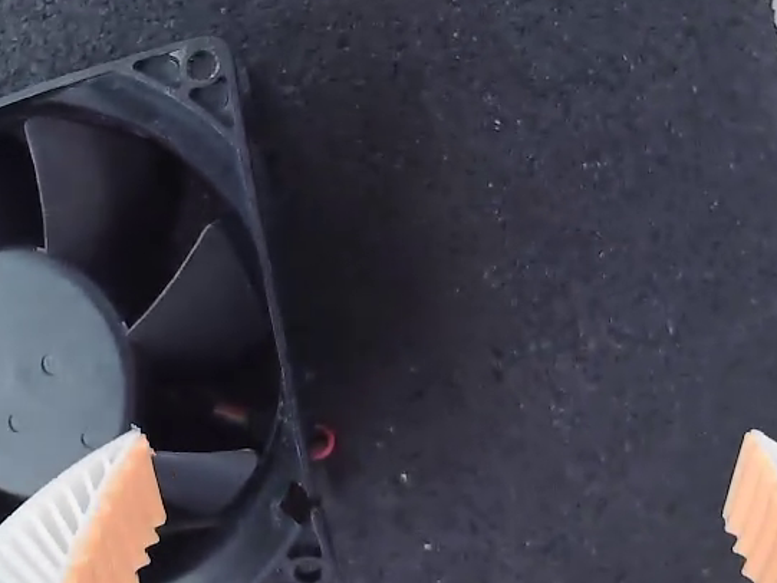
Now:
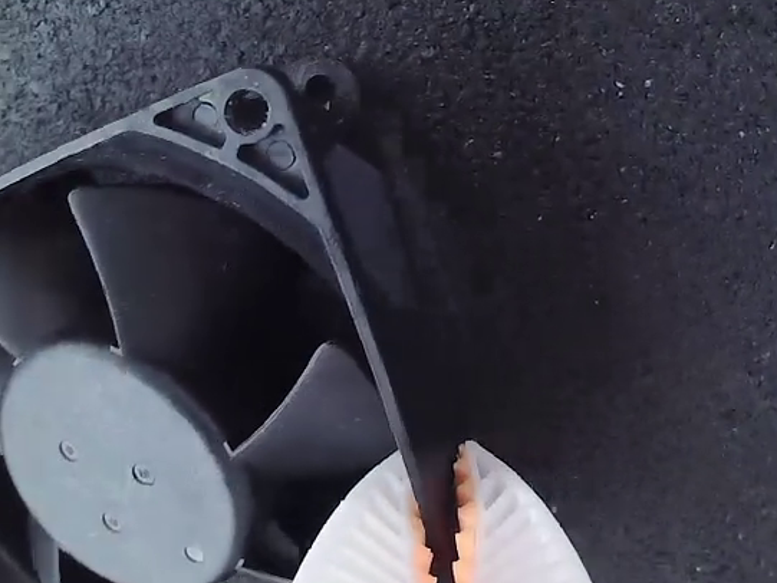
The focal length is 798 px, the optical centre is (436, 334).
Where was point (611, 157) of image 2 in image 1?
[479, 176]
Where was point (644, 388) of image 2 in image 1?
[491, 366]
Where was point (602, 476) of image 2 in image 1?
[454, 443]
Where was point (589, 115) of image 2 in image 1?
[466, 142]
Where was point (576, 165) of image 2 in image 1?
[452, 180]
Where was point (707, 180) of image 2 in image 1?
[551, 199]
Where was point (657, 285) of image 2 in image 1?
[506, 279]
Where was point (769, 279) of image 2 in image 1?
[596, 281]
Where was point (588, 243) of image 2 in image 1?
[455, 242]
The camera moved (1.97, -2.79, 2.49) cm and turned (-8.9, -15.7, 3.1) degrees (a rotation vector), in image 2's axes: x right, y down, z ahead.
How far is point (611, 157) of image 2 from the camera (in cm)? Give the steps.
Match in image 1: (479, 176)
Lens distortion: too large to triangulate
Depth by eye: about 10.9 cm
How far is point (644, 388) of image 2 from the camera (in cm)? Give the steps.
Match in image 1: (491, 366)
Lens distortion: small
Without the rotation = (491, 366) rotated by (8.9, 15.7, -3.1) degrees = (721, 230)
Shift in y = 230 - 388 = -158 px
Pixels from centre = 230 - 334 = -104 px
Depth = (focal length * move down - pixels from centre * move ahead) / shift = (798 * (-2.79) - (-104) * 2.49) / (-158) = (-2226.42 - (-258.96)) / (-158) = -1967.46 / (-158) = 12.5 cm
